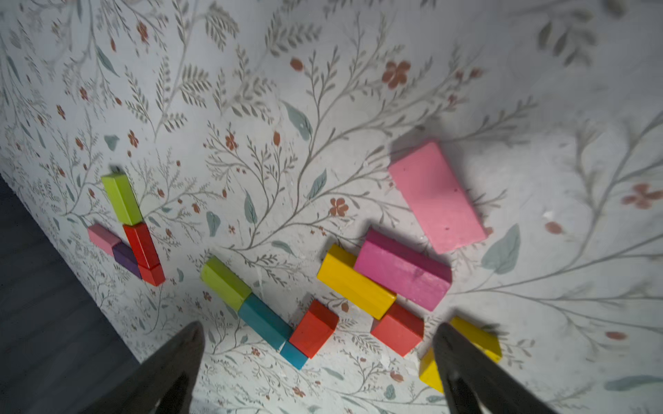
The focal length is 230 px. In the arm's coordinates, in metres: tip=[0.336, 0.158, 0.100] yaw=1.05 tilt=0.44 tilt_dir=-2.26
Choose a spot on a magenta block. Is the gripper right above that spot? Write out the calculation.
Magenta block: at (387, 262)
Spot straight below the gripper: (372, 236)
Gap right in the picture ~ 0.014 m
Gap up in the picture ~ -0.014 m
Picture right, in the arm's axes = (cos(yaw), sin(yaw)) = (cos(1.05), sin(1.05)) = (0.498, 0.867)
Picture up, in the arm's axes = (-sin(yaw), cos(yaw)) = (-0.867, 0.498)
Move = gap right * picture right + gap up * picture up = 0.014 * (0.498, 0.867) + (-0.014) * (-0.867, 0.498) = (0.019, 0.005) m
Goal = tip + move = (0.336, 0.158) + (0.019, 0.005) = (0.355, 0.163) m
Distance to move = sqrt(0.019**2 + 0.005**2) = 0.01965 m
Lined up (within 0.02 m)? 0.01965 < 0.02, so yes
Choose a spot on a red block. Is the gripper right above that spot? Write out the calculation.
Red block: at (314, 331)
Spot straight below the gripper: (372, 236)
Gap right in the picture ~ -0.046 m
Gap up in the picture ~ -0.108 m
Picture right, in the arm's axes = (cos(yaw), sin(yaw)) = (cos(1.05), sin(1.05)) = (0.498, 0.867)
Picture up, in the arm's axes = (-sin(yaw), cos(yaw)) = (-0.867, 0.498)
Move = gap right * picture right + gap up * picture up = -0.046 * (0.498, 0.867) + (-0.108) * (-0.867, 0.498) = (0.071, -0.094) m
Goal = tip + move = (0.336, 0.158) + (0.071, -0.094) = (0.407, 0.064) m
Distance to move = sqrt(0.071**2 + (-0.094)**2) = 0.118 m
Lined up (within 0.02 m)? 0.118 >= 0.02, so no
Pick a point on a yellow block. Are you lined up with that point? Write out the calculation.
Yellow block: at (337, 273)
Spot straight below the gripper: (372, 236)
Gap right in the picture ~ -0.024 m
Gap up in the picture ~ -0.037 m
Picture right, in the arm's axes = (cos(yaw), sin(yaw)) = (cos(1.05), sin(1.05)) = (0.498, 0.867)
Picture up, in the arm's axes = (-sin(yaw), cos(yaw)) = (-0.867, 0.498)
Move = gap right * picture right + gap up * picture up = -0.024 * (0.498, 0.867) + (-0.037) * (-0.867, 0.498) = (0.020, -0.039) m
Goal = tip + move = (0.336, 0.158) + (0.020, -0.039) = (0.356, 0.119) m
Distance to move = sqrt(0.020**2 + (-0.039)**2) = 0.044 m
Lined up (within 0.02 m)? 0.044 >= 0.02, so no
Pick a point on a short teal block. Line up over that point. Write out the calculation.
Short teal block: at (256, 314)
Spot straight below the gripper: (372, 236)
Gap right in the picture ~ -0.116 m
Gap up in the picture ~ -0.120 m
Picture right, in the arm's axes = (cos(yaw), sin(yaw)) = (cos(1.05), sin(1.05)) = (0.498, 0.867)
Picture up, in the arm's axes = (-sin(yaw), cos(yaw)) = (-0.867, 0.498)
Move = gap right * picture right + gap up * picture up = -0.116 * (0.498, 0.867) + (-0.120) * (-0.867, 0.498) = (0.046, -0.160) m
Goal = tip + move = (0.336, 0.158) + (0.046, -0.160) = (0.382, -0.002) m
Distance to move = sqrt(0.046**2 + (-0.160)**2) = 0.166 m
Lined up before moving (within 0.02 m)? 0.166 >= 0.02, so no
